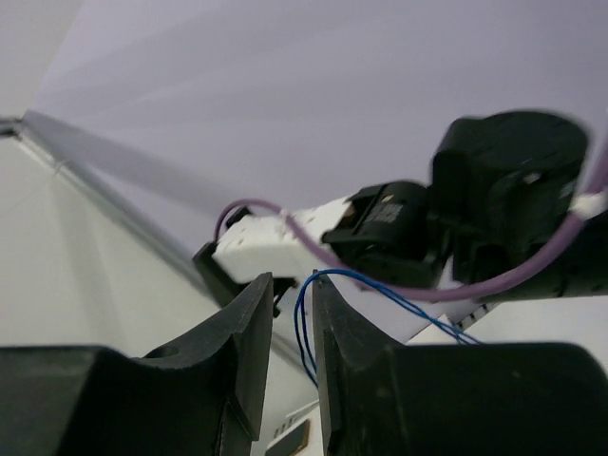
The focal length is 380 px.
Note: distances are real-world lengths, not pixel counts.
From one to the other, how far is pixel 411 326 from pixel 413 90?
0.474 m

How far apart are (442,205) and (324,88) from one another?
501 mm

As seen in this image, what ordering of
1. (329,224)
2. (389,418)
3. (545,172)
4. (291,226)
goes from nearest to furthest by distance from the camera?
1. (389,418)
2. (545,172)
3. (329,224)
4. (291,226)

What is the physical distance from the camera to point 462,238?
0.223 meters

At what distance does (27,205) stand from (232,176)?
1.579 feet

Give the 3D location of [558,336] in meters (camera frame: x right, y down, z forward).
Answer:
(0.352, 0.148, 0.517)

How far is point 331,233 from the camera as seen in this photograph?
11.29 inches

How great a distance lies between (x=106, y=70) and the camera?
2.349 feet

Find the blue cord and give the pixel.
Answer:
[305, 328]

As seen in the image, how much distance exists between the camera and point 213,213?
0.784 metres

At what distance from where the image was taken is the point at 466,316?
72.8cm

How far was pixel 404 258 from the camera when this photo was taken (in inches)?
9.61

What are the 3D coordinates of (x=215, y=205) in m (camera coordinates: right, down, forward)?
(-0.187, -0.052, 0.777)

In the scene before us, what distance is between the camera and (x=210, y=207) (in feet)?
2.559

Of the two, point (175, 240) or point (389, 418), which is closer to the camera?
point (389, 418)

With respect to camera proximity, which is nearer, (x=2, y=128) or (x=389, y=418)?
(x=389, y=418)

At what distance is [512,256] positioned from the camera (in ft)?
0.698

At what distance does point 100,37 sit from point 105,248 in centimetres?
43.0
